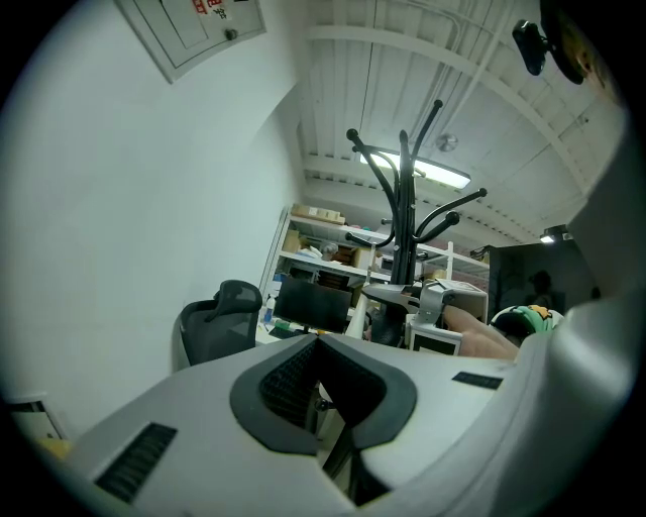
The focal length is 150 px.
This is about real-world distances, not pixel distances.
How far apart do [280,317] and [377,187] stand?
7.848ft

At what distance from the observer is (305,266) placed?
225.8 centimetres

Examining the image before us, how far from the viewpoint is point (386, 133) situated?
1.36m

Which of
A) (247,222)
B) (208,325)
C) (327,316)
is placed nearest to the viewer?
(208,325)

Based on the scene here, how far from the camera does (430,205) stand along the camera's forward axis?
2.26m

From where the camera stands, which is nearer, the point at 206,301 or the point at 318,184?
the point at 206,301

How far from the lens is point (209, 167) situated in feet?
1.40

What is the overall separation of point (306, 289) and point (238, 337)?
682 millimetres

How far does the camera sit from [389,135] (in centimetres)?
137.4

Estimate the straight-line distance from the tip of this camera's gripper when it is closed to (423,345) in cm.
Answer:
10.8

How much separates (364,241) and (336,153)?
2.05 m

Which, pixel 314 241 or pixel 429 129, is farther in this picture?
pixel 314 241

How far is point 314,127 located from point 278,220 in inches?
48.21

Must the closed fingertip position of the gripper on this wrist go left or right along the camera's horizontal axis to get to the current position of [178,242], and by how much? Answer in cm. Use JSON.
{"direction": "left", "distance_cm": 50.9}

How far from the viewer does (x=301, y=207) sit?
1645mm

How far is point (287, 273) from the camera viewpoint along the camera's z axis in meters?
2.18

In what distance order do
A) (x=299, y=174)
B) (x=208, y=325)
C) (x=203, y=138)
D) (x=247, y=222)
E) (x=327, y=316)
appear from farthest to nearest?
(x=299, y=174)
(x=327, y=316)
(x=247, y=222)
(x=208, y=325)
(x=203, y=138)

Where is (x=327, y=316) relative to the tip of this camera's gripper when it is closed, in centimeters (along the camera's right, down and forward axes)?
(5.9, 46.3, 112.4)

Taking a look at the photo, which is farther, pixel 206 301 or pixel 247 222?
pixel 247 222

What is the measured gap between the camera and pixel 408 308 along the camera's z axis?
0.18 metres

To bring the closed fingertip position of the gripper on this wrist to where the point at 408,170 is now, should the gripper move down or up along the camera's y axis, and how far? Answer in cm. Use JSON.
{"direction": "up", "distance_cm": 27.3}

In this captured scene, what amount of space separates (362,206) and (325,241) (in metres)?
0.85

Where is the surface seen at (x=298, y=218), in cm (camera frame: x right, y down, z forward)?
(-23.9, -41.5, 166.7)

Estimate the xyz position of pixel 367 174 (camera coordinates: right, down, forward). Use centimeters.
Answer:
(68.3, -115.2, 194.8)

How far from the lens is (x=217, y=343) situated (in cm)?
54.6

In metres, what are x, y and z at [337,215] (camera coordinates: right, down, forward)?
(0.195, -0.434, 1.609)

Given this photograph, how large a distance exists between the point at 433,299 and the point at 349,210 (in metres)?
2.53
